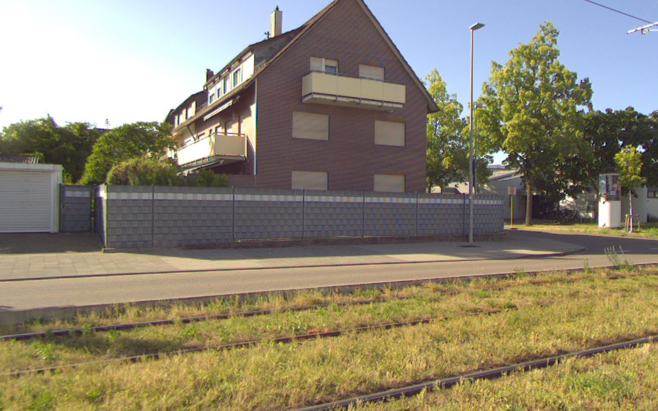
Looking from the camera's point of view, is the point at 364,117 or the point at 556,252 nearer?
the point at 556,252

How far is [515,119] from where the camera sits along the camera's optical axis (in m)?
35.3

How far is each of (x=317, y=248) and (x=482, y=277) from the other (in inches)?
281

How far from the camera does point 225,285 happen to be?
956cm

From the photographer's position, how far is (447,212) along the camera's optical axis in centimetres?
2164

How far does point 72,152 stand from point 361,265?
1763 inches

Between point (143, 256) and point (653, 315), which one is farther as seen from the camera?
point (143, 256)

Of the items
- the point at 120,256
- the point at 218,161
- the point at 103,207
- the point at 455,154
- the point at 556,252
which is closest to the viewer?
the point at 120,256

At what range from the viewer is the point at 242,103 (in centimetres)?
2584

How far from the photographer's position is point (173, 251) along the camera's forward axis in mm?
15097

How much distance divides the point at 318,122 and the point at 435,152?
23.3 metres

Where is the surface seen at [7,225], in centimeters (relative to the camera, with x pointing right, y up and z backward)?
(-1068, -65, -1765)

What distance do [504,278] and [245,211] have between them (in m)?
9.39

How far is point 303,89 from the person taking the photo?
2479 centimetres

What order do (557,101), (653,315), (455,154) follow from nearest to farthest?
(653,315)
(557,101)
(455,154)

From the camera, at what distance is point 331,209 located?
19.0 metres

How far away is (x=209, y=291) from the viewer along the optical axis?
8220 millimetres

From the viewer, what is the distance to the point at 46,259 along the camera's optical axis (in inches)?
507

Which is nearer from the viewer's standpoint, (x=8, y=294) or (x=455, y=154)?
(x=8, y=294)

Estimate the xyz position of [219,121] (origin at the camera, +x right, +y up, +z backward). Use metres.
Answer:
(-6.14, 4.56, -29.46)

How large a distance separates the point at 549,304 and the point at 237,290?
469 cm

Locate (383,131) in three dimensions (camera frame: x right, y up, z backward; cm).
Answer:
(288, 378, -2745)

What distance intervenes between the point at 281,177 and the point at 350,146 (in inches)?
161
